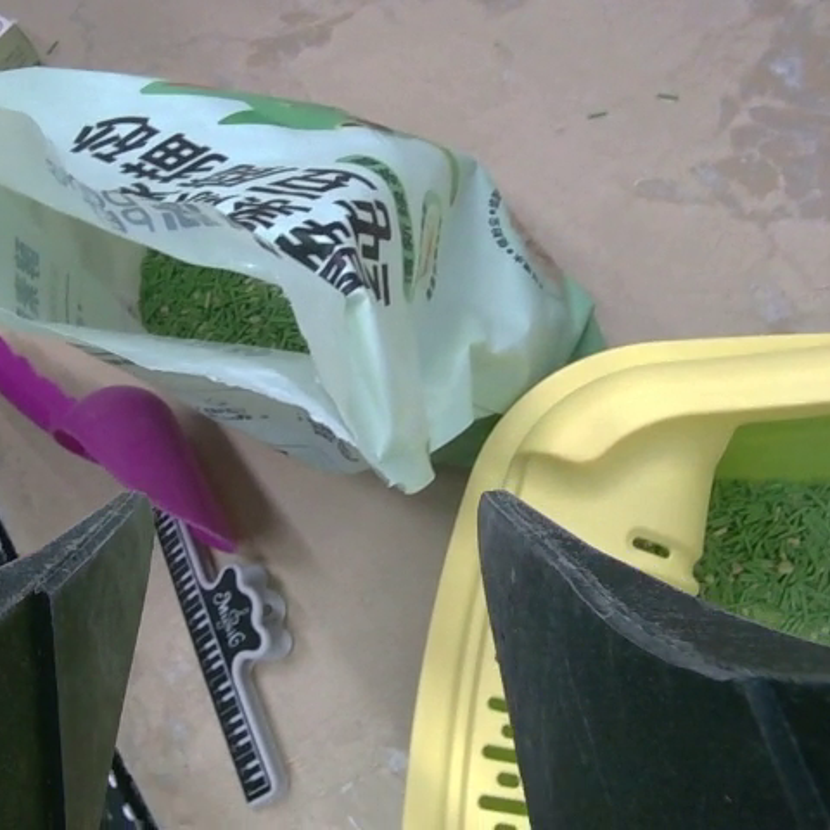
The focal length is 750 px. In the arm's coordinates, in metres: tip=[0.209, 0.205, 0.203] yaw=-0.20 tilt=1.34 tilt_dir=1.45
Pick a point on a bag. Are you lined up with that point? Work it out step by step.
Bag: pixel (320, 217)
Going straight down, the gripper lands at: (459, 644)
Gap right in the image ≈ 0.000 m
Gap up in the image ≈ 0.077 m
Image right, in the arm's axes = (cos(yaw), sin(yaw)) = (cos(-0.20), sin(-0.20)) = (0.980, -0.199)
Image up, in the arm's axes = (-sin(yaw), cos(yaw)) = (0.199, 0.980)
Move = gap right × image right + gap up × image up = 0.000 × (0.980, -0.199) + 0.077 × (0.199, 0.980) = (0.015, 0.075) m
Goal = tip + move = (0.209, 0.205) + (0.015, 0.075) = (0.224, 0.280) m
Distance to move = √(0.015² + 0.075²) = 0.076 m
Lined up (within 0.02 m)? 0.076 ≥ 0.02, so no
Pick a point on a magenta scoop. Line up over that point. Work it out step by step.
Magenta scoop: pixel (116, 427)
Going straight down, the gripper lands at: (459, 644)
Gap right in the image ≈ -0.139 m
Gap up in the image ≈ 0.094 m
Image right, in the arm's axes = (cos(yaw), sin(yaw)) = (cos(-0.20), sin(-0.20)) = (0.980, -0.199)
Image up, in the arm's axes = (-sin(yaw), cos(yaw)) = (0.199, 0.980)
Move = gap right × image right + gap up × image up = -0.139 × (0.980, -0.199) + 0.094 × (0.199, 0.980) = (-0.118, 0.120) m
Goal = tip + move = (0.209, 0.205) + (-0.118, 0.120) = (0.091, 0.325) m
Distance to move = √((-0.118)² + 0.120²) = 0.168 m
Lined up before the move (within 0.02 m)? 0.168 ≥ 0.02, so no
